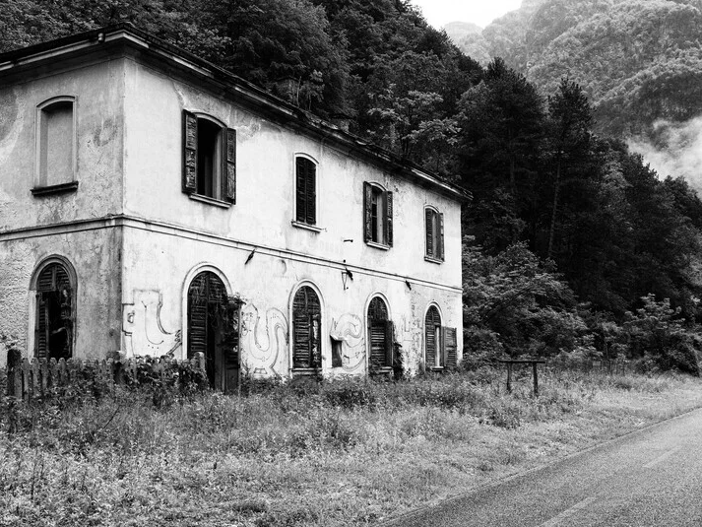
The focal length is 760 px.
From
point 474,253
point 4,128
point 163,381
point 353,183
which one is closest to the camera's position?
point 163,381

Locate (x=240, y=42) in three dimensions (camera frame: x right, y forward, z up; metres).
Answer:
(-4.79, 33.14, 9.58)

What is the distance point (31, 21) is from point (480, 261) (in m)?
22.4

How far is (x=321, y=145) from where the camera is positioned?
19690mm

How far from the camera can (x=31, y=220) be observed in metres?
15.0

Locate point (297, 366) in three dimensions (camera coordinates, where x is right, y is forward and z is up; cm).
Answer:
(-126, 1796, -246)

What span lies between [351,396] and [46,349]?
5976 millimetres

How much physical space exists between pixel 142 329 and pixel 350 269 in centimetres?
764

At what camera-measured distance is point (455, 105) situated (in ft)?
153

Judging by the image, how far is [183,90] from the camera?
50.7 feet

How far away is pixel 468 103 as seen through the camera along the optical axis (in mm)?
44551

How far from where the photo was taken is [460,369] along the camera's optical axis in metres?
24.8

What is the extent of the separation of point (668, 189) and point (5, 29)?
49653mm

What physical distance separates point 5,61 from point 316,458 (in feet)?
35.4

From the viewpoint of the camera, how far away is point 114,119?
560 inches

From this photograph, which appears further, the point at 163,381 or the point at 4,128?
the point at 4,128

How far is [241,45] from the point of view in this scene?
3320cm

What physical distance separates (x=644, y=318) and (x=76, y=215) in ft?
113

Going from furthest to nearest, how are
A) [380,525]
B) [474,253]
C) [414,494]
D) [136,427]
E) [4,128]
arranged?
1. [474,253]
2. [4,128]
3. [136,427]
4. [414,494]
5. [380,525]

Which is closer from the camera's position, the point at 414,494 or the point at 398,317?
the point at 414,494

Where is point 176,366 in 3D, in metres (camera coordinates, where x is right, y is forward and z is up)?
(-3.19, 13.81, -1.89)

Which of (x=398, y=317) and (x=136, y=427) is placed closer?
(x=136, y=427)

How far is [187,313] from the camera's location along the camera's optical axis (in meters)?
14.9
